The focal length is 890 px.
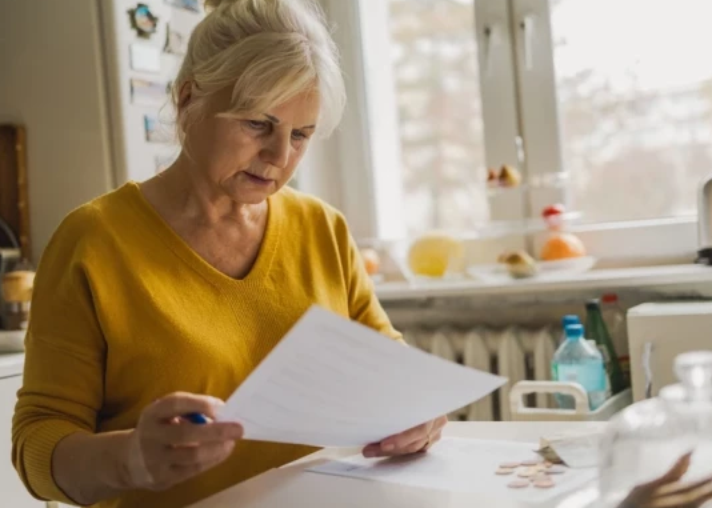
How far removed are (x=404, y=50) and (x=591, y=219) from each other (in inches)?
25.7

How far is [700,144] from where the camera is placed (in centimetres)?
196

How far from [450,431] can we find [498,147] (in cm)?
119

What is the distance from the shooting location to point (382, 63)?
2367mm

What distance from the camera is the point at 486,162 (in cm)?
218

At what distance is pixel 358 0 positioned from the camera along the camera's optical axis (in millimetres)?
2364

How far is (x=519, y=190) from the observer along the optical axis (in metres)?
2.10

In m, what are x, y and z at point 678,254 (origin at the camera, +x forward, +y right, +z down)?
(1.94, 0.69, 0.00)

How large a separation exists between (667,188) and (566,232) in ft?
0.79

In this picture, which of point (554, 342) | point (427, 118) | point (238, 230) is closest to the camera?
point (238, 230)

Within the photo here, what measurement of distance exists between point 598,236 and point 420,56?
25.7 inches

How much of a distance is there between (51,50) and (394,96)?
862 millimetres

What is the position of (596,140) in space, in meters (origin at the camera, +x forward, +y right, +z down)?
(2.07, 0.55, -0.26)

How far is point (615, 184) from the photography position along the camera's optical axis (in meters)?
2.05

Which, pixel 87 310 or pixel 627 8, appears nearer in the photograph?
pixel 87 310

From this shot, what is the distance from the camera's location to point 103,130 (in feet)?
6.38

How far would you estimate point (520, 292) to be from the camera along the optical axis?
6.23 feet

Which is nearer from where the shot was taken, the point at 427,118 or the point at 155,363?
the point at 155,363

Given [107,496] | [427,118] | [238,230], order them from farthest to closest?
[427,118] > [238,230] > [107,496]

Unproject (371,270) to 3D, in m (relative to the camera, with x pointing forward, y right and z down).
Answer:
(2.18, 0.04, 0.04)

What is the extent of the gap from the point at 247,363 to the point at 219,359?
40 mm

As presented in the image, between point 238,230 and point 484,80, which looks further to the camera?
point 484,80

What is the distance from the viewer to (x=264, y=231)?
1189 mm
